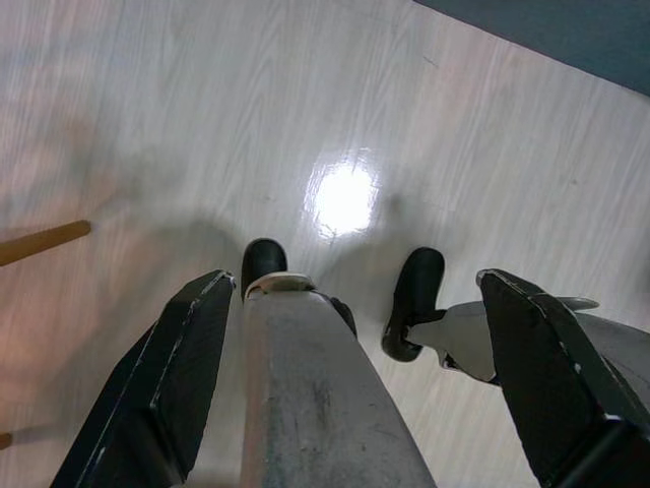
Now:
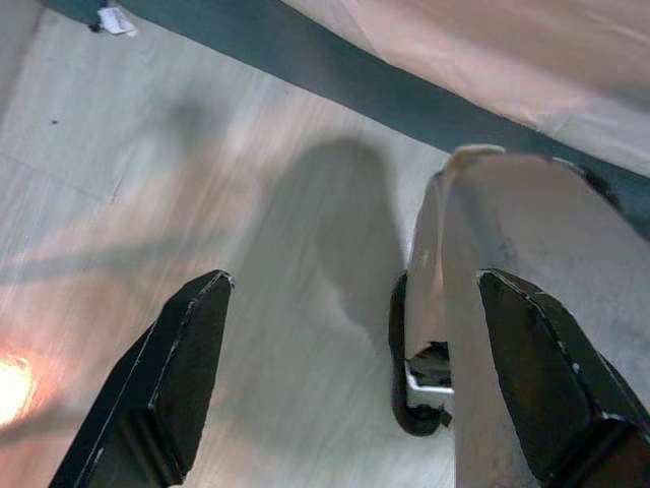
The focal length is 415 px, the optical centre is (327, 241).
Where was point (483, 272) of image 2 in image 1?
on the gripper
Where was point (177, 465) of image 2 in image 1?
on the gripper
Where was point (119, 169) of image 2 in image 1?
out of view
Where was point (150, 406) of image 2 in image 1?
on the gripper
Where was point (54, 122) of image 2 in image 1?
out of view
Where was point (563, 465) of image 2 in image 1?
on the gripper
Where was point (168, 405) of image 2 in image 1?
on the gripper
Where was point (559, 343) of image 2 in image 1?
on the gripper
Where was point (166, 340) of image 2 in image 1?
on the gripper
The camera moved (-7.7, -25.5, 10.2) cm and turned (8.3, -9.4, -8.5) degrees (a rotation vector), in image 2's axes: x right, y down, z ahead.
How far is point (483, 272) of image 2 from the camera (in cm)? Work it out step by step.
Match in image 1: it moves with the camera, so can't triangulate
Depth by eye ≈ 11.3 cm
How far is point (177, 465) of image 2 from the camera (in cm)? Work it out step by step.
Match in image 1: it moves with the camera, so can't triangulate
Depth by eye ≈ 7.7 cm
